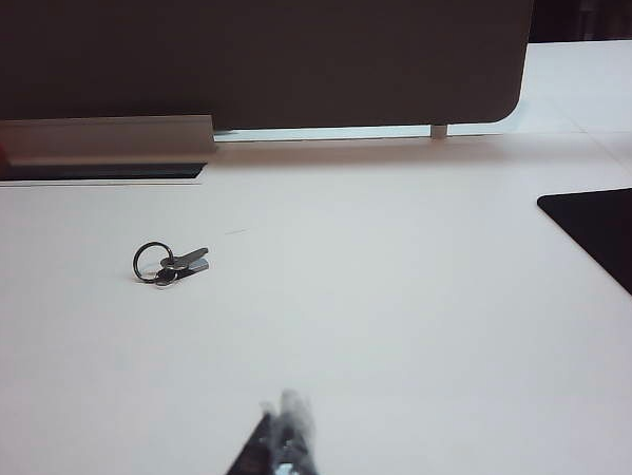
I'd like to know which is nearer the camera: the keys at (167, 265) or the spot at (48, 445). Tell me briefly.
The spot at (48, 445).

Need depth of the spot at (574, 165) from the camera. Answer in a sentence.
It's about 58.4 centimeters away.

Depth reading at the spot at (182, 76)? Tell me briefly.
About 67.3 centimeters from the camera.

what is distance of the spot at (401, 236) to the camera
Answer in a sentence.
It's about 46.1 centimeters away.

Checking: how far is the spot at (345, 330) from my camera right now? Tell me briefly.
Around 34.9 centimeters.

